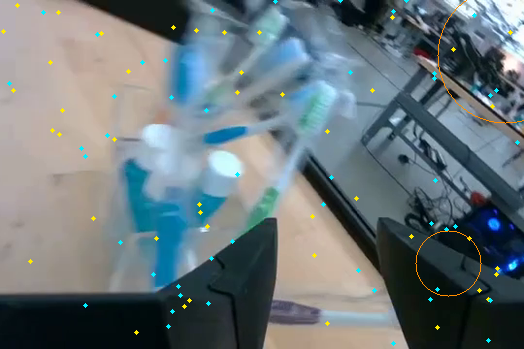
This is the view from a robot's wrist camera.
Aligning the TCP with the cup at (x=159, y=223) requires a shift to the left.
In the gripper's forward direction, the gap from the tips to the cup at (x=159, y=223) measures 3.5 cm.
